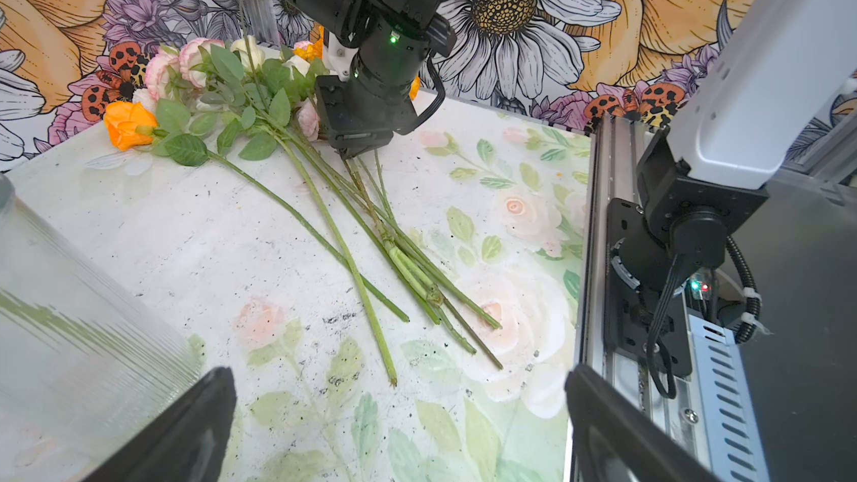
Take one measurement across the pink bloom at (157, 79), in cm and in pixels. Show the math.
Physical size ≈ 6.4 cm
Edge pixels: (151, 95), (168, 54)
Apparent size = √((168 - 151)² + (95 - 54)²) = 44 px
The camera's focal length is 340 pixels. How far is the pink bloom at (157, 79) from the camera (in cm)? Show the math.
Distance from the camera = focal length · physical size / apparent size = 340 · 6.4 / 44 = 49.5 cm
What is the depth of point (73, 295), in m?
0.183
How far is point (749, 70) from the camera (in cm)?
21.8
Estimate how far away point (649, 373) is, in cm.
30.7
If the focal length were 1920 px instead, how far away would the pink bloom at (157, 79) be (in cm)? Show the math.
Distance from the camera = focal length · physical size / apparent size = 1920 · 6.4 / 44 = 279.3 cm
